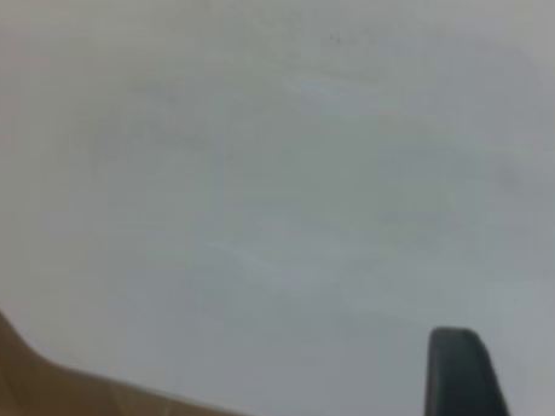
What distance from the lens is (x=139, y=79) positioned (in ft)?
1.540

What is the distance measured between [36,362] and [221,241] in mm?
120

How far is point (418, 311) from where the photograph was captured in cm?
42.5

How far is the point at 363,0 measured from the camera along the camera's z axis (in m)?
0.498

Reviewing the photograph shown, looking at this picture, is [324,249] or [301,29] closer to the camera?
[324,249]

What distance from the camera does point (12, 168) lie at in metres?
0.445

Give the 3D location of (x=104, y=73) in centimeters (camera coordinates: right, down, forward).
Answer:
(-10.9, -8.6, 47.0)

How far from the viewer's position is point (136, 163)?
0.449 metres

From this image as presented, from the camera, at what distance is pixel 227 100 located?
46.7 cm

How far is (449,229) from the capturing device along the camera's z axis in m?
0.444

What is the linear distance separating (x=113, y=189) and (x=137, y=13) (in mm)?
124

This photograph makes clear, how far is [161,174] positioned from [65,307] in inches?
3.74

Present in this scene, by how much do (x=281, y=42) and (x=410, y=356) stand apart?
0.217m

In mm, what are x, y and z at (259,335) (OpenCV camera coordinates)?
(-10, 72, 416)

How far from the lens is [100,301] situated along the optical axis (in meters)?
0.419

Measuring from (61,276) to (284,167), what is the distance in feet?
0.477

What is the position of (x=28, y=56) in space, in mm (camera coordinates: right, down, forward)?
(-157, -96, 471)

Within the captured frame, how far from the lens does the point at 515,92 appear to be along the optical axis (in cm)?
47.9

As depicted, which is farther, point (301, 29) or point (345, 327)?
point (301, 29)

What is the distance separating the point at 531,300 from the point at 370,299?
9.5cm

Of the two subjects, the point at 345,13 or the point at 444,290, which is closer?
the point at 444,290
